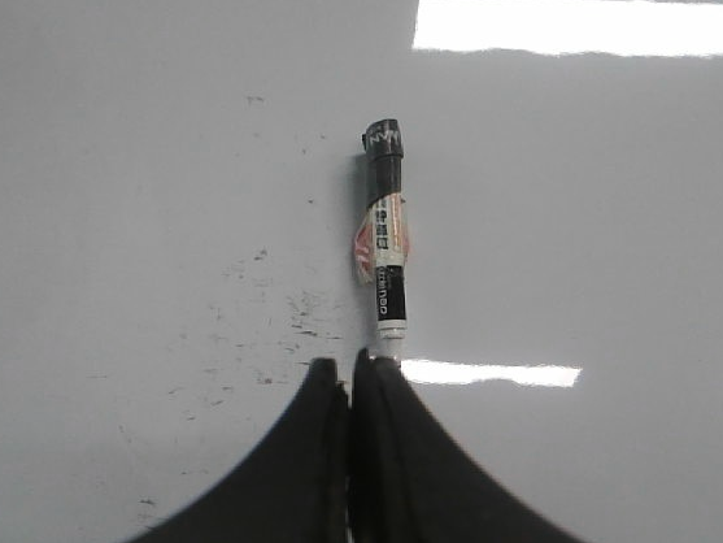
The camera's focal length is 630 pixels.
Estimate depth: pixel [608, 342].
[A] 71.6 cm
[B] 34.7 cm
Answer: B
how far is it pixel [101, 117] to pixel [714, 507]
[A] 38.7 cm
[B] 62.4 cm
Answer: A
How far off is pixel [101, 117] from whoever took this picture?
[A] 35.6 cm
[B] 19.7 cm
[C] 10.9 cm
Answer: A
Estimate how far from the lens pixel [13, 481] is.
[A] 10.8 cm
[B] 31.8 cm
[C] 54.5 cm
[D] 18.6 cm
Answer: B
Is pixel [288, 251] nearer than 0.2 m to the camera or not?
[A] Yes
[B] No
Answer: B
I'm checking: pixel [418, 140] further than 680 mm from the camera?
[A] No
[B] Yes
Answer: A
